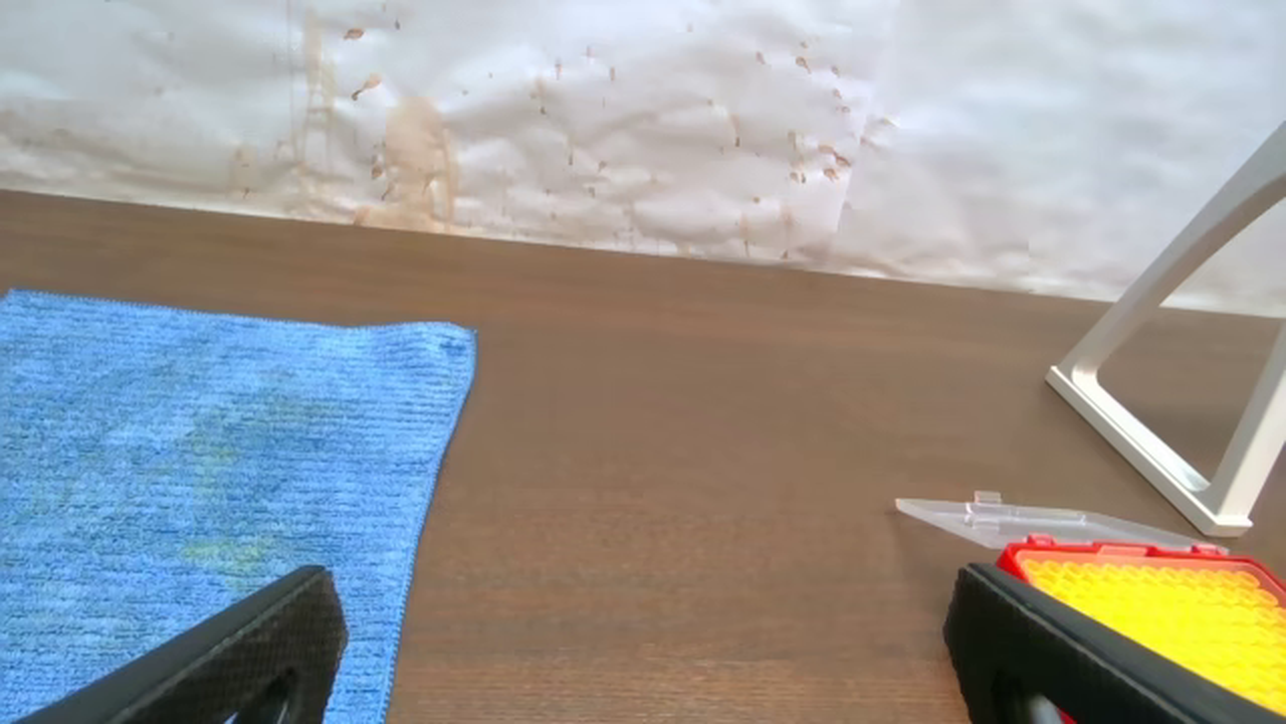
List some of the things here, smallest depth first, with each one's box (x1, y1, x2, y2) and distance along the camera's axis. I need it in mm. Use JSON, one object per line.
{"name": "blue cloth", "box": [0, 292, 476, 724], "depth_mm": 314}
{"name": "white metal stand", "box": [1047, 125, 1286, 537], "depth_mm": 379}

